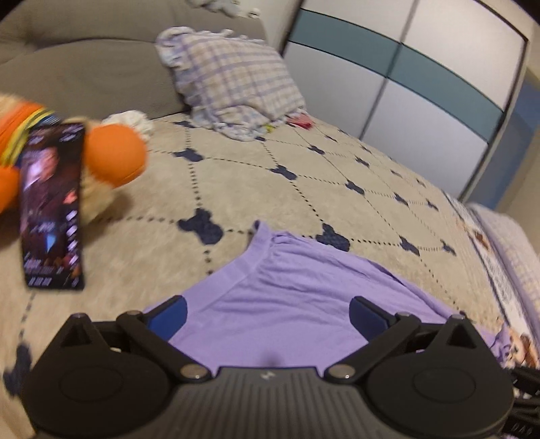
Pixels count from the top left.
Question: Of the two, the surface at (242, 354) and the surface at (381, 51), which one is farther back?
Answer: the surface at (381, 51)

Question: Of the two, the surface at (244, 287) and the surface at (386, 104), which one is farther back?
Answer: the surface at (386, 104)

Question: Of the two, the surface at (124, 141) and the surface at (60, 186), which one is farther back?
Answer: the surface at (124, 141)

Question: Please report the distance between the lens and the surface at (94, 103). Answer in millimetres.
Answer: 393 millimeters

